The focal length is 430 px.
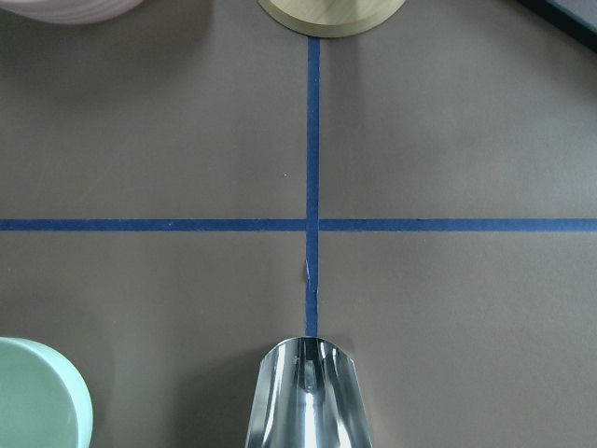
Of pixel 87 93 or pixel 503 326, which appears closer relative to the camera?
pixel 503 326

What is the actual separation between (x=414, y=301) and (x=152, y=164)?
0.804 feet

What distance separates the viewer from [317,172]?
357 millimetres

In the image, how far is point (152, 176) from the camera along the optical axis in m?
0.365

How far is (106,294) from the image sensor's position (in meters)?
0.360

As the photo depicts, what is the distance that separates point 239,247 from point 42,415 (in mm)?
212

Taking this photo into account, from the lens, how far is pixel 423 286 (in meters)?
0.346

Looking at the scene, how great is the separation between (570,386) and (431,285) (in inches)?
5.19

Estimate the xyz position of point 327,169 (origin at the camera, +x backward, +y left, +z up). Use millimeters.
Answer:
(-357, -23, 44)

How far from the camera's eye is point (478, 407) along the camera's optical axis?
0.338 m

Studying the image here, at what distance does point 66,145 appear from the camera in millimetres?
371

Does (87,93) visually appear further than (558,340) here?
Yes

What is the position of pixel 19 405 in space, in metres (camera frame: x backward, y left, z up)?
(-0.353, 0.231, -0.151)

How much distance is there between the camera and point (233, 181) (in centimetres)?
36.1

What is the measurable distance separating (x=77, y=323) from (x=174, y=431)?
0.120m

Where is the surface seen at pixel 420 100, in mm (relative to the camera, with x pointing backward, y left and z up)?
(-356, -100, 101)

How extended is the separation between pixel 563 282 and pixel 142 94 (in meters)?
0.379

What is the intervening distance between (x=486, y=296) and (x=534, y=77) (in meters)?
0.183

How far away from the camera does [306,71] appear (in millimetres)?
363

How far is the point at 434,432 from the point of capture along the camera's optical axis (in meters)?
0.338
